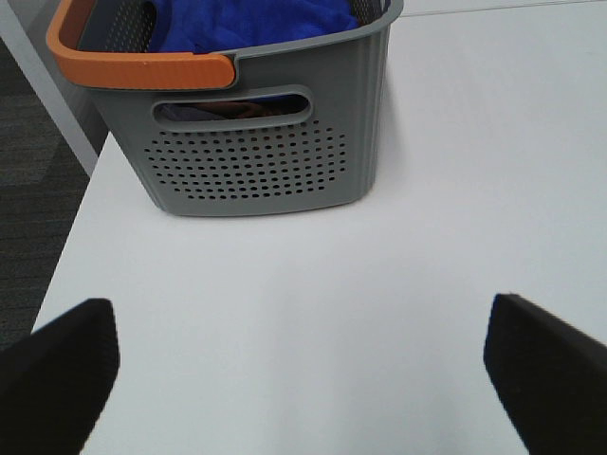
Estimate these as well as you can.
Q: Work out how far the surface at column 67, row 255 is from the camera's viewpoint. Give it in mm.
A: 460mm
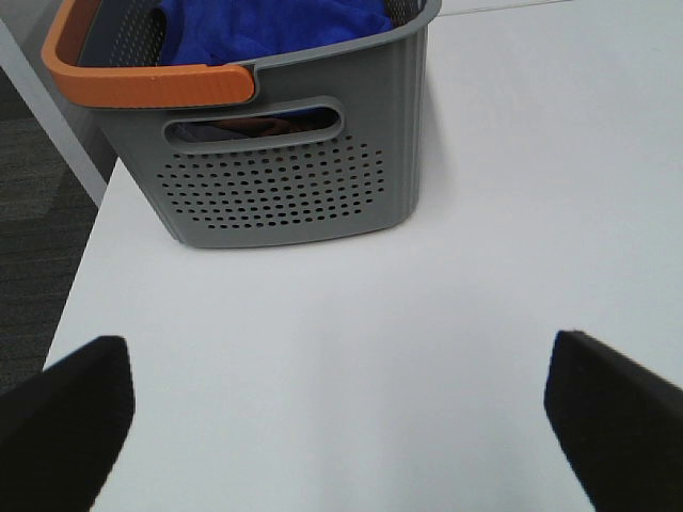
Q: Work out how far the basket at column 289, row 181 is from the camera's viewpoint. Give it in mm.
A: 399mm
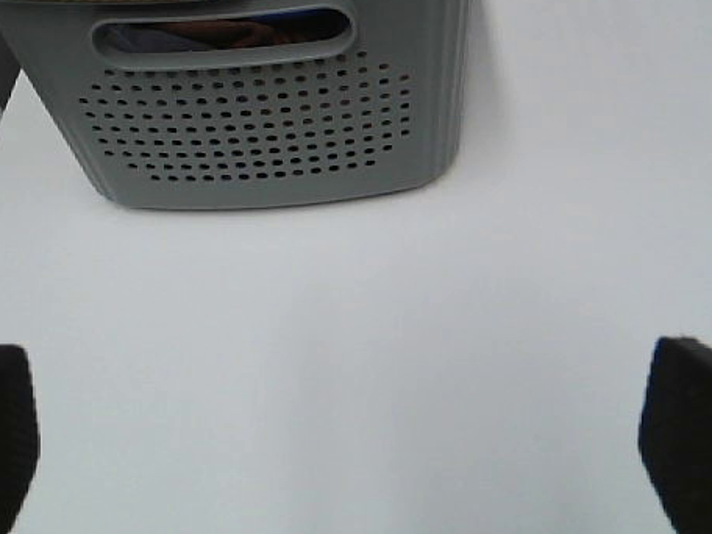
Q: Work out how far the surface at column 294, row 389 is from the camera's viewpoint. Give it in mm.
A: 398mm
